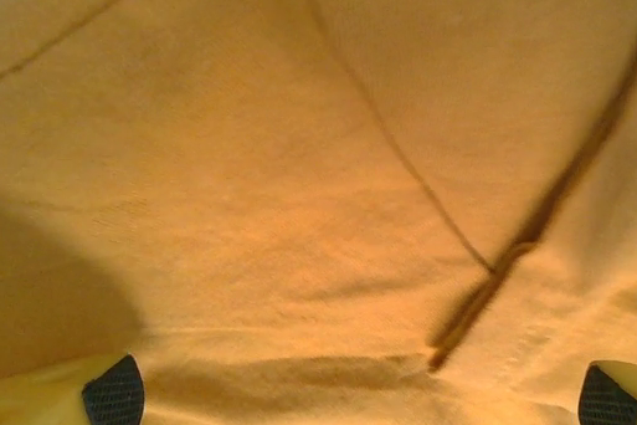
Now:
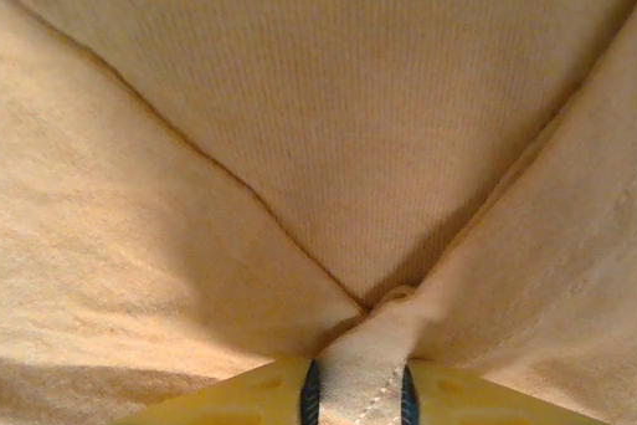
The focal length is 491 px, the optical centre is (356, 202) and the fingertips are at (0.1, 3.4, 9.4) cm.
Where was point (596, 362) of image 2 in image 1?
out of view
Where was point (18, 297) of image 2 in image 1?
[237, 299]
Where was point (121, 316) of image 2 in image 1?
[314, 303]
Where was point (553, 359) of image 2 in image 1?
[622, 291]
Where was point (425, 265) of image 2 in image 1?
[539, 223]
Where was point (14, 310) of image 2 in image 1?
[231, 311]
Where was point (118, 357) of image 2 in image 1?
[297, 347]
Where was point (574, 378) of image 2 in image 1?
out of view
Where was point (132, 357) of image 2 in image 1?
[308, 345]
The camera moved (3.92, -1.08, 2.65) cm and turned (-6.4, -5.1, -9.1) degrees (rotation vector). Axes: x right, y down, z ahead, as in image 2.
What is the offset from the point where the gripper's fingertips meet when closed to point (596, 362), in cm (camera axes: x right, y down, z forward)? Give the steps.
Same point in image 1: out of view, so can't triangulate
Estimated depth ~ 10.0 cm
Right of the camera = (x - centre x) * depth / focal length = (596 - 356) * 10.0 / 491 = 4.9 cm
Down from the camera = (y - centre y) * depth / focal length = (362 - 202) * 10.0 / 491 = 3.3 cm
From the fingertips = (right, down, depth) - fingertips = (4.9, 3.3, 10.0) - (0.1, 3.4, 9.4) = (4.8, -0.1, 0.6) cm
Between the fingers? maybe
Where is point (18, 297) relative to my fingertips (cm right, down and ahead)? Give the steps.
Same point in image 1: (237, 299)
Lens distortion: small
Corrected for the turn = (237, 299) rotated by (6.4, 5.1, 9.1) degrees = (275, 226)
Shift in x = 275 - 18 = 257 px
Pixels from centre = 275 - 356 = -81 px
Depth = (focal length * move right - pixels from centre * move ahead) / shift = (491 * 3.92 - (-81) * 2.65) / 257 = (1924.72 - (-214.65)) / 257 = 2139.37 / 257 = 8.3 cm
Right of the camera = (x - centre x) * depth / focal length = (18 - 356) * 8.3 / 491 = -5.7 cm
Down from the camera = (y - centre y) * depth / focal length = (297 - 202) * 8.3 / 491 = 1.6 cm
From the fingertips = (right, down, depth) - fingertips = (-5.7, 1.6, 8.3) - (0.1, 3.4, 9.4) = (-5.8, -1.8, -1.1) cm
Between the fingers? no
